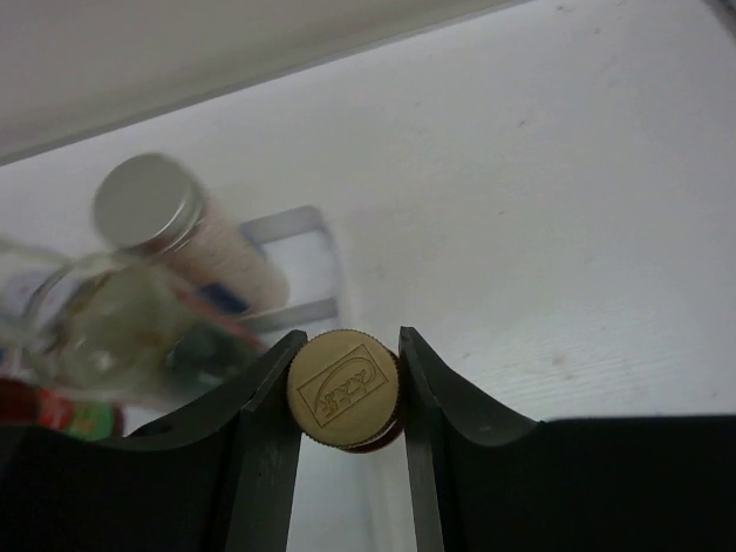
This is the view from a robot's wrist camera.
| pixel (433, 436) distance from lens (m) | 0.072 |
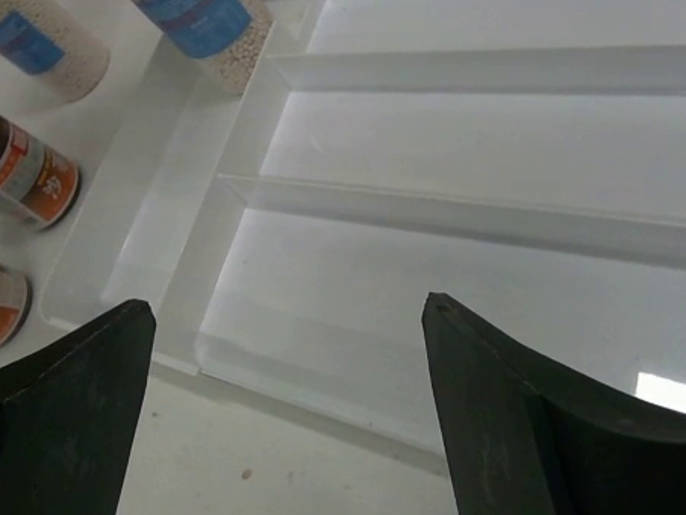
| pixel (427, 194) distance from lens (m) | 0.299 |
